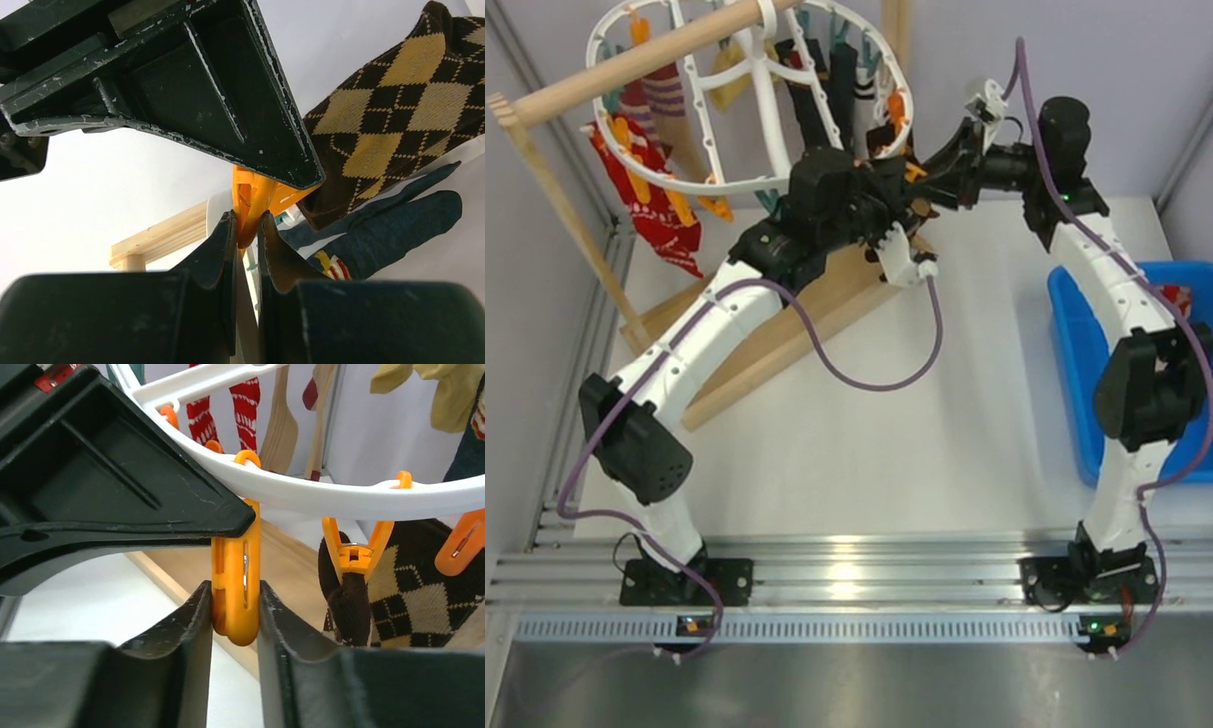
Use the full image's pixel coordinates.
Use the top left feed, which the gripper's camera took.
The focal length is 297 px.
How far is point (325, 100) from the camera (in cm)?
20.8
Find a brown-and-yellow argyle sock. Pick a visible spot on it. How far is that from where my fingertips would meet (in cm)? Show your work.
Where the fingertips would meet: pixel (248, 221), depth ≈ 14.9 cm
Brown-and-yellow argyle sock: pixel (379, 129), depth ≈ 20.7 cm
Forward = object depth - fingertip depth = 20.7 - 14.9 = 5.8 cm
Right of the fingertips ≈ 9.3 cm
Down from the fingertips ≈ -5.7 cm
Distance = √(forward² + right² + down²) = √(5.8² + 9.3² + (-5.7)²) = 12.4 cm
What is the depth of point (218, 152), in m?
0.115
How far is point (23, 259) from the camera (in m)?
0.496
